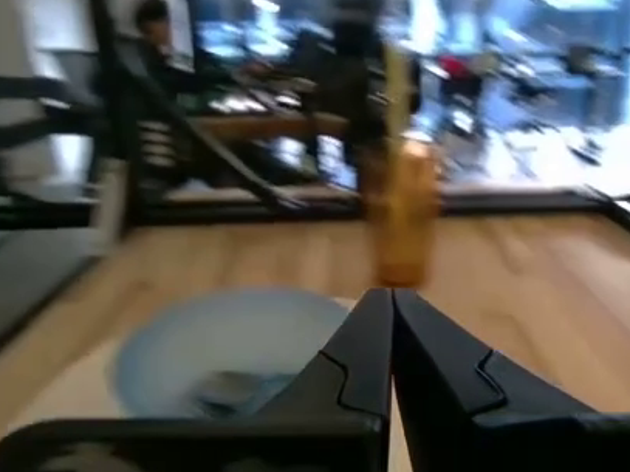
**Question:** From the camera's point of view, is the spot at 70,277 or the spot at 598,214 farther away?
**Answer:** spot at 598,214

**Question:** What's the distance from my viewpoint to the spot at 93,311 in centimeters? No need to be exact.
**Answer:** 55

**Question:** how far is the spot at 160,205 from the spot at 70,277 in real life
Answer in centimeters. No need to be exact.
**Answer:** 21

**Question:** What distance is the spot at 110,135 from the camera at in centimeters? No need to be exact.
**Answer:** 74

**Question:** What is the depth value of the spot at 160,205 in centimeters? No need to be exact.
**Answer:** 81

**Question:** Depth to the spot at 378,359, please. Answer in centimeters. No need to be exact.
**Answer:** 7

